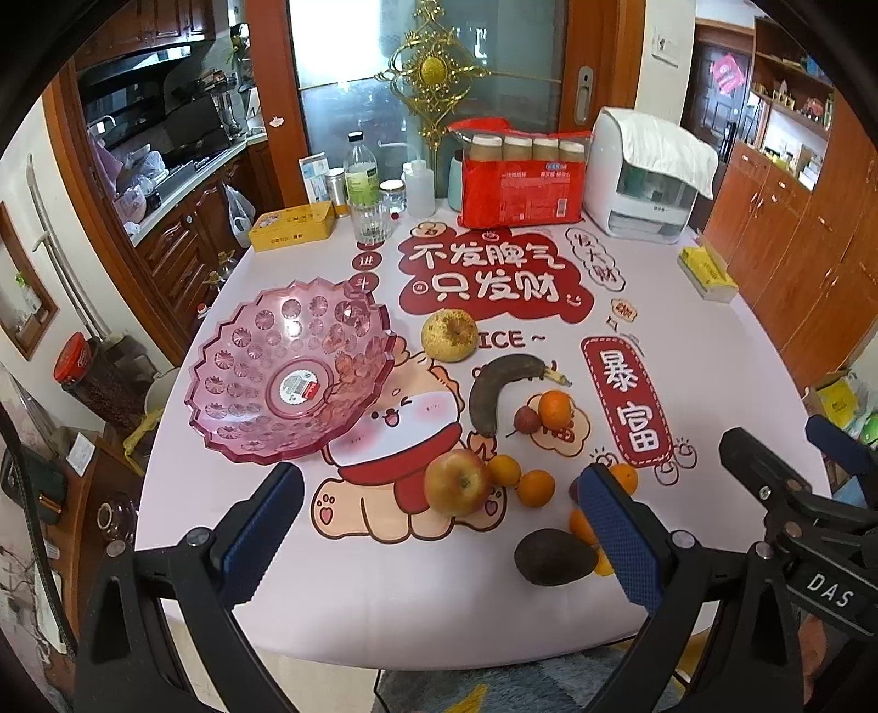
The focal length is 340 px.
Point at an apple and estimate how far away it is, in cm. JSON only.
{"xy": [459, 476], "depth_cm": 29.9}
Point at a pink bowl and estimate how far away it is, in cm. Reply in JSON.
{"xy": [285, 377], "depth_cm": 42.9}
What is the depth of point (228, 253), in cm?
154.2
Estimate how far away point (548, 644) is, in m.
0.236
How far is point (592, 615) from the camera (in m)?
0.249
